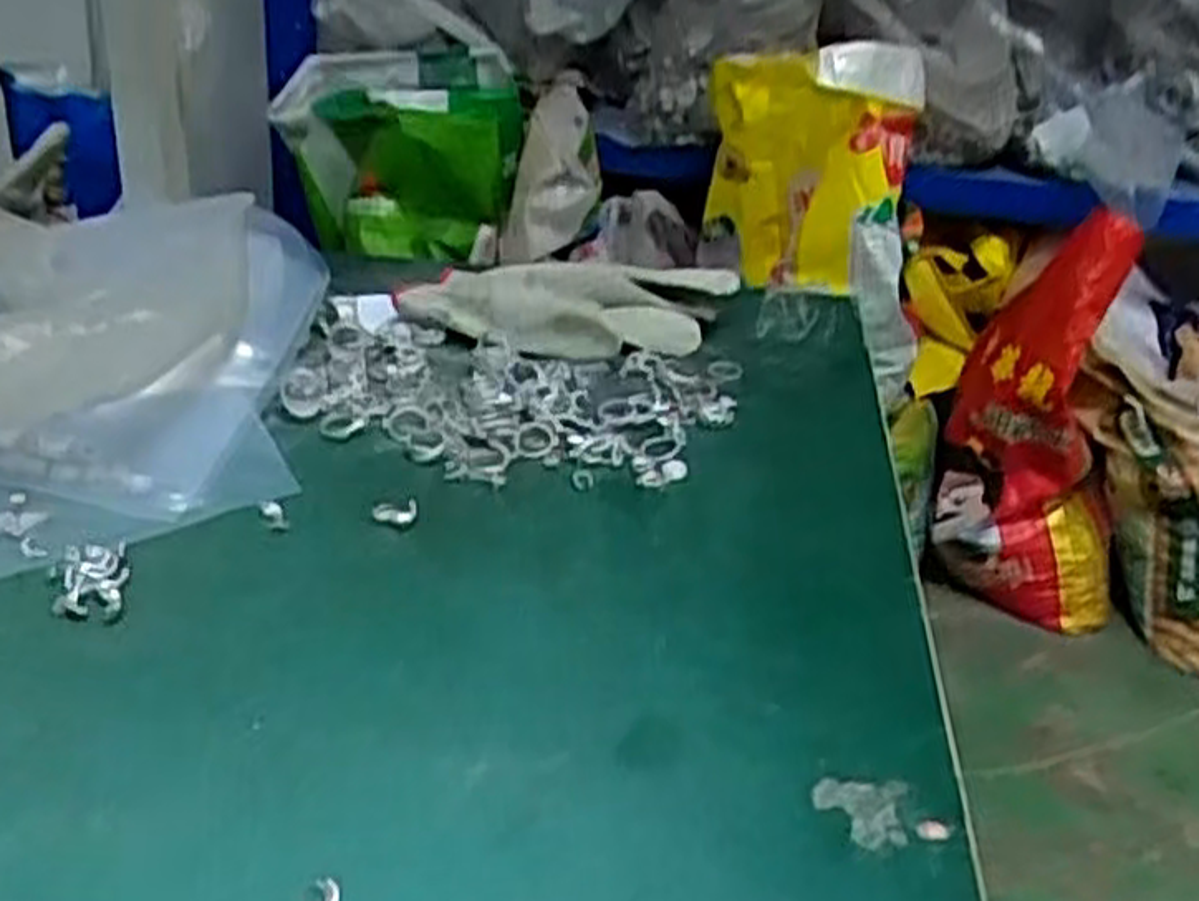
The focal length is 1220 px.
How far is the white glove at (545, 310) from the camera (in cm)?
73.4
